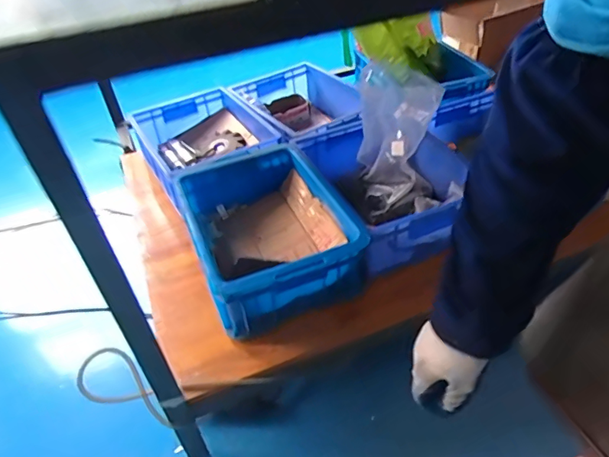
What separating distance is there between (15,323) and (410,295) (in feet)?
3.155

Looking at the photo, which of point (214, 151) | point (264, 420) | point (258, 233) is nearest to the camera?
point (264, 420)

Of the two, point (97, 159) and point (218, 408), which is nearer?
point (218, 408)

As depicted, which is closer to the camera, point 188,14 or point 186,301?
point 188,14

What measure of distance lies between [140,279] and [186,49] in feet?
4.131

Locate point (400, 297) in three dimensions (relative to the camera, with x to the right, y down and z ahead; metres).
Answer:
(0.188, 0.134, 0.926)

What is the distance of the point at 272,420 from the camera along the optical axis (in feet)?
3.057

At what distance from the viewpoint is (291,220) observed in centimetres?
105.9

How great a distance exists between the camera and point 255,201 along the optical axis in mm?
1162

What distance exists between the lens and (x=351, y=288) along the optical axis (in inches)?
36.71

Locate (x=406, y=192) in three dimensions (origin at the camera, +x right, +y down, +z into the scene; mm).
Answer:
(234, -83, 1089)

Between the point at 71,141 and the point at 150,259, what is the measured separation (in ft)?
1.914

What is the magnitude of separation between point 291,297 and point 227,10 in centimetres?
54.5

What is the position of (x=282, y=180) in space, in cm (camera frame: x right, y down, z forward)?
(-5.6, -12.0, 117.4)

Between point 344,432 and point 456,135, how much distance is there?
0.846m

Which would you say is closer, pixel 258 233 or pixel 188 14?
pixel 188 14

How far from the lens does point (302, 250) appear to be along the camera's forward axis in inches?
39.75

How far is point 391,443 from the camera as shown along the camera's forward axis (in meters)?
0.877

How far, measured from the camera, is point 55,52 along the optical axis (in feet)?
1.371

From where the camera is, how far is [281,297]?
85.7 centimetres

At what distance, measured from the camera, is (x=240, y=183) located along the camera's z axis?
113.7cm

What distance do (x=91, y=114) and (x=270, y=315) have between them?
0.893m

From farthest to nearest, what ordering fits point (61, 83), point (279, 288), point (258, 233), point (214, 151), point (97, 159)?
point (97, 159)
point (214, 151)
point (258, 233)
point (279, 288)
point (61, 83)
